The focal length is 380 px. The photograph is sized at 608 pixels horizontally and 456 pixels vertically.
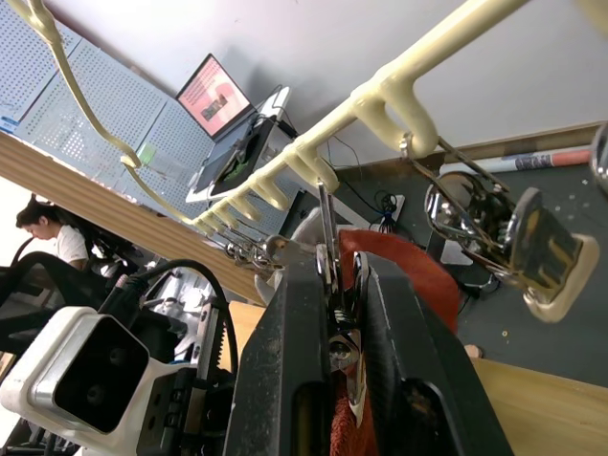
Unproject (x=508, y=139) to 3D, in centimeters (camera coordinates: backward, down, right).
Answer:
(-112.1, -27.0, 62.2)

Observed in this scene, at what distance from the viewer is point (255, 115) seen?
49.83 inches

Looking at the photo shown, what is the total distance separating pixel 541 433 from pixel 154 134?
1658mm

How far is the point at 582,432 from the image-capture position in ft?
0.79

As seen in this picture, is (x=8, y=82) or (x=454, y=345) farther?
(x=8, y=82)

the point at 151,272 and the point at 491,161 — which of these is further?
the point at 491,161

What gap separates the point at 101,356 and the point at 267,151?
98.0cm

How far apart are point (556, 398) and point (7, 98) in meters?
1.78

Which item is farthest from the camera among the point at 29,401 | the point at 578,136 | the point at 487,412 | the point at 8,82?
the point at 8,82

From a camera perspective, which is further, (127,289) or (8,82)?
(8,82)

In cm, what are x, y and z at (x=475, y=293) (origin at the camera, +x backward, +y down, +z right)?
(-102.2, 18.2, 47.2)

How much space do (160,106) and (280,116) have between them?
0.76 meters

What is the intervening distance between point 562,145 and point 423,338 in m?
1.23

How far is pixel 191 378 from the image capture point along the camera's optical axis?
0.632ft

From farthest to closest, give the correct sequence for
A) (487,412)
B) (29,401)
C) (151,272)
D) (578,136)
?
1. (578,136)
2. (151,272)
3. (29,401)
4. (487,412)

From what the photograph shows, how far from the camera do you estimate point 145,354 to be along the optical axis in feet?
0.61

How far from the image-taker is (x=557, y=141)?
1.03 metres

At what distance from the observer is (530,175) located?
1.10 metres

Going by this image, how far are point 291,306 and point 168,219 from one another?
494 millimetres

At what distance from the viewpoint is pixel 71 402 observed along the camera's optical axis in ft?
0.51

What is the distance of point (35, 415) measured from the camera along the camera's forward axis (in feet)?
0.50

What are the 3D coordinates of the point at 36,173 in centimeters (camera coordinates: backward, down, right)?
(-43.2, -6.4, -31.3)

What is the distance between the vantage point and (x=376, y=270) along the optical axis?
8.4 centimetres
